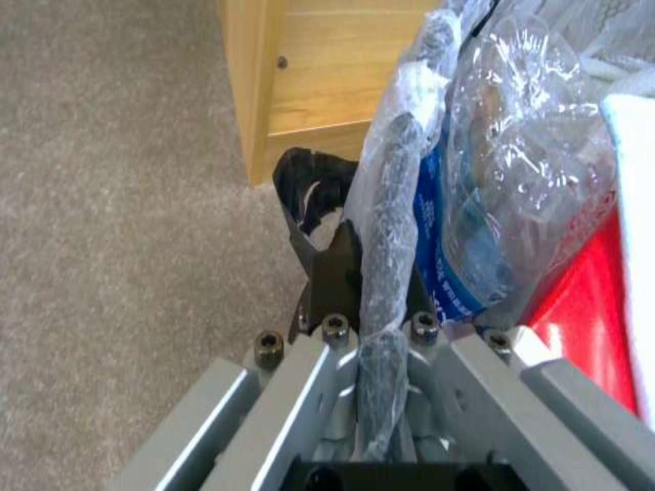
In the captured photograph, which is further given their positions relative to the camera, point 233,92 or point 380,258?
point 233,92

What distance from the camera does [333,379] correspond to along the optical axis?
91mm

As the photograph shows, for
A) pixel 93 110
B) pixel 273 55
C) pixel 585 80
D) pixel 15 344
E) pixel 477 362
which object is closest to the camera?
pixel 477 362

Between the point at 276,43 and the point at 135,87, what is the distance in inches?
10.46

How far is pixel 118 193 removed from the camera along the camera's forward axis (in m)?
0.401

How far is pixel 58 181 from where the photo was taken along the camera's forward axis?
1.271 feet

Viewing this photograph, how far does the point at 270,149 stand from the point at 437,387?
33.6cm

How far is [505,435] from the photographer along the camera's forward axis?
69 mm

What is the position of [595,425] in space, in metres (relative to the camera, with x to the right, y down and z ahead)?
(0.055, 0.027, 0.068)

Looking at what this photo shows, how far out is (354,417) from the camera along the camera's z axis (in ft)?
0.328

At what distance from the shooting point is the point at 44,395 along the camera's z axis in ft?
1.103

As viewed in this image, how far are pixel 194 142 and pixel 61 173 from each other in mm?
153

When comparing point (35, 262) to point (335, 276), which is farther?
point (35, 262)

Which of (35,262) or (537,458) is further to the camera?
(35,262)

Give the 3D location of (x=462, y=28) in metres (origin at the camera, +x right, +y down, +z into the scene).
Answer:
(0.054, -0.065, 0.130)

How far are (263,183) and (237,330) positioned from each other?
5.97 inches

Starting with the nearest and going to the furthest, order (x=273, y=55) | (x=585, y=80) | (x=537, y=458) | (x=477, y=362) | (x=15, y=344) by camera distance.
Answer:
(x=537, y=458) → (x=477, y=362) → (x=585, y=80) → (x=273, y=55) → (x=15, y=344)

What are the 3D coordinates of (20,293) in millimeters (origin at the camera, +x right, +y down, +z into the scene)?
(-326, 37, 352)

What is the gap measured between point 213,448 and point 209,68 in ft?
1.582

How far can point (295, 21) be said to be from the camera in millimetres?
461

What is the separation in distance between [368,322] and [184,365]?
1.096ft

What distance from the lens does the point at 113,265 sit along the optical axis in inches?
15.00

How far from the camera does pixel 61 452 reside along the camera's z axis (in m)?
0.329
